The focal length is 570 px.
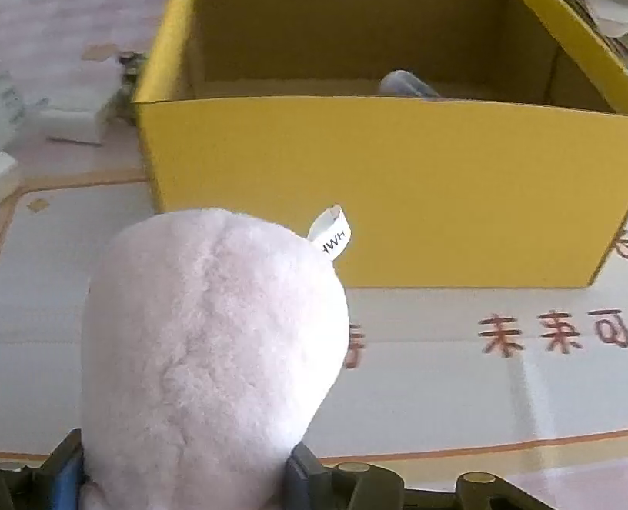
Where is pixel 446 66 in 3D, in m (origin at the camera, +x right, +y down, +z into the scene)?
(0.110, -0.148, 0.432)

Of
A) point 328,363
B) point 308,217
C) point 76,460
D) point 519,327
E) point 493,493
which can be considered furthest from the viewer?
point 519,327

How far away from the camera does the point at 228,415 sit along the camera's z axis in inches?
4.38

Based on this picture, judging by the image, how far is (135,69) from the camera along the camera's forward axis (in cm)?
37.2

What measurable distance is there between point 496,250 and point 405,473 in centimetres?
11.8

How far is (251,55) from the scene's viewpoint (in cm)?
41.8

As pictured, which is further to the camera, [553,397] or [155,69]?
[553,397]

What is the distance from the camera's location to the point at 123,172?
1.185 ft

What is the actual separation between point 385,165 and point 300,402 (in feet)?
0.464

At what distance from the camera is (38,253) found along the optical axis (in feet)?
1.021

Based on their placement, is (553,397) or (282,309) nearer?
(282,309)

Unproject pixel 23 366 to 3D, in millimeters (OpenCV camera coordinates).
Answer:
(-145, 56, 260)

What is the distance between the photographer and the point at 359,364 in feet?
0.896

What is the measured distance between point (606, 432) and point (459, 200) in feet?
0.448

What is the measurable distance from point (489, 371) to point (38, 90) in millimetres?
411

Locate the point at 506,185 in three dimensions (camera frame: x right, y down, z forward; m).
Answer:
(0.088, -0.032, 0.251)

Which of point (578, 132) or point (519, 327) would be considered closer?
point (578, 132)

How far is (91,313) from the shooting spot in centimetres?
12.5

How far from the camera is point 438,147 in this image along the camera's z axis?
234 millimetres

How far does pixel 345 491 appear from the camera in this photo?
96 mm

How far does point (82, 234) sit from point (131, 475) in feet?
0.808

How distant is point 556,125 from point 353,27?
0.223 m

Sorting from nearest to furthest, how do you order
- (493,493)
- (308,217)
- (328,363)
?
(493,493)
(328,363)
(308,217)
